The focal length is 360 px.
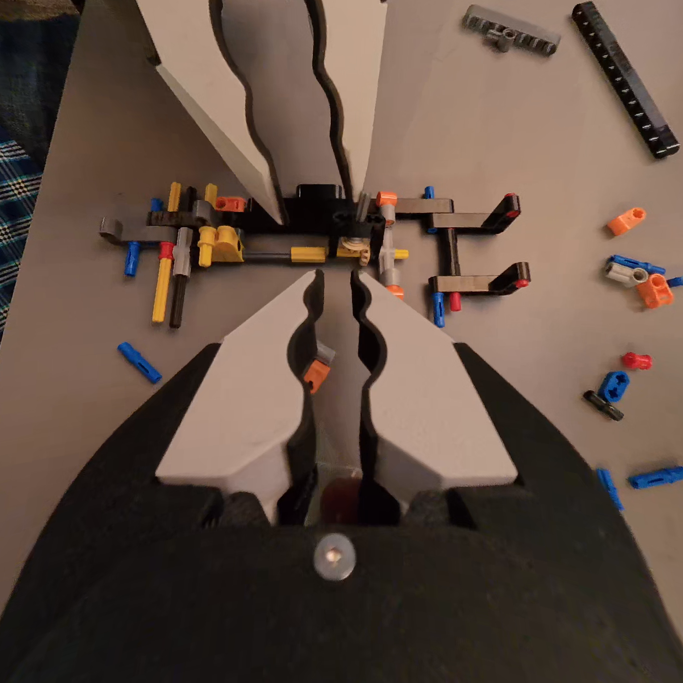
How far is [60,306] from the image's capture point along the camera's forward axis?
0.171 meters

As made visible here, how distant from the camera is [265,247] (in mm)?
177

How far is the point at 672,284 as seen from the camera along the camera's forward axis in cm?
17.1

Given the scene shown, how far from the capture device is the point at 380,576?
5.1 centimetres

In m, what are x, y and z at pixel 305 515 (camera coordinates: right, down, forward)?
(-0.016, 0.073, 0.162)

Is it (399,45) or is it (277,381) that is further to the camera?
(399,45)

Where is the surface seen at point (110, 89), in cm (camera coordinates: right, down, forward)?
(-12.9, -14.2, 18.6)

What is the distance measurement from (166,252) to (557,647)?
0.182 meters

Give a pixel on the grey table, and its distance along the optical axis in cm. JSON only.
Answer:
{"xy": [490, 139], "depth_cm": 18.6}

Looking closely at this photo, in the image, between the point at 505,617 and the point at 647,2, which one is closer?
the point at 505,617

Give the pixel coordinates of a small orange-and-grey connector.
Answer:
[318,371]

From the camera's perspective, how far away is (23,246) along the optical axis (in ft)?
0.666

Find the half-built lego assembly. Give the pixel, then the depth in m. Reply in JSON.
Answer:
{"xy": [327, 225], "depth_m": 0.169}

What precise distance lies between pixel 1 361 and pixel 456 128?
25.5cm

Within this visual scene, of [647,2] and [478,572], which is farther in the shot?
[647,2]

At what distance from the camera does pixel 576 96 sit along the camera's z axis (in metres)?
0.189

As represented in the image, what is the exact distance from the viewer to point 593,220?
0.181 metres

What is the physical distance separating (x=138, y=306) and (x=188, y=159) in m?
0.082

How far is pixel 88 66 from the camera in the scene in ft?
0.614

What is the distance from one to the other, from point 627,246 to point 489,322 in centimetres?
8.4

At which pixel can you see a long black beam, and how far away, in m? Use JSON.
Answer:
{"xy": [624, 79], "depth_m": 0.184}
